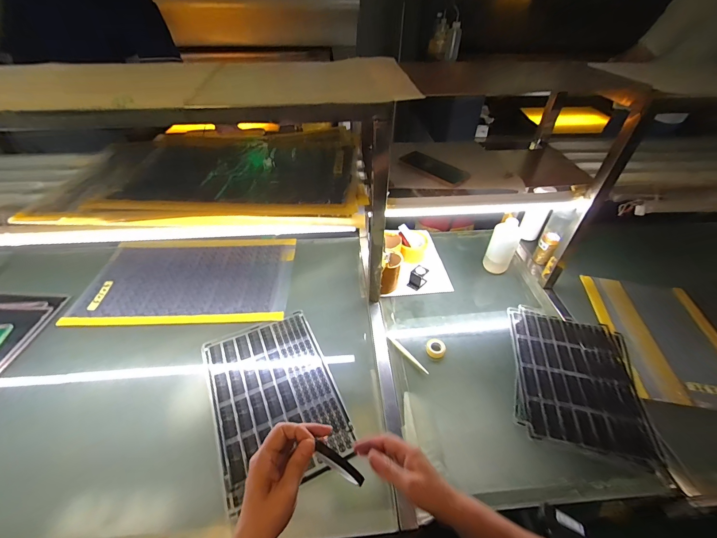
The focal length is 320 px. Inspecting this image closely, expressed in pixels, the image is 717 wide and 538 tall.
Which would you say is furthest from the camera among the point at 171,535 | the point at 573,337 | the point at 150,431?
the point at 573,337

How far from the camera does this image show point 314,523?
532 millimetres

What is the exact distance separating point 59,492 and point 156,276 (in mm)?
522

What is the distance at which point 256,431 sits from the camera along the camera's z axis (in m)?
0.62

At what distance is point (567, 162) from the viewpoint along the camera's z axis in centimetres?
84.0

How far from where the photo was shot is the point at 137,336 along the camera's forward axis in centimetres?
77.4

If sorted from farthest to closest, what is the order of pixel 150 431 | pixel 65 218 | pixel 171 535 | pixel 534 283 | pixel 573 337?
pixel 534 283 > pixel 573 337 > pixel 150 431 > pixel 65 218 > pixel 171 535

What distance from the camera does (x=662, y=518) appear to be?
2.116 feet

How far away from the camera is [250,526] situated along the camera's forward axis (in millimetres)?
310

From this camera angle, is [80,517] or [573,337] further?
[573,337]

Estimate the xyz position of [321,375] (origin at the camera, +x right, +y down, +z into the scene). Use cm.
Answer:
(-8.3, 23.7, 70.7)

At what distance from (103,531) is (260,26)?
2465 mm

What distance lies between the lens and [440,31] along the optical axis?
6.673 ft

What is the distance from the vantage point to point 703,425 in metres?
0.66

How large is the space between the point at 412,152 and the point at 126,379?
2.871 ft

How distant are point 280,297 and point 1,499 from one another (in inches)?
24.33

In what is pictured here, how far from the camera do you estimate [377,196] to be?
64.9 centimetres

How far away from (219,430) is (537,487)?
596 millimetres

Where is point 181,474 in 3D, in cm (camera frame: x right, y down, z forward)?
(-33.6, 39.1, 60.2)

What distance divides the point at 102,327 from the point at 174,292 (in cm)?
17.6

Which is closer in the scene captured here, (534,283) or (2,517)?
(2,517)

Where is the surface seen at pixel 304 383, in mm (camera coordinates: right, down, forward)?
(-119, 251, 696)
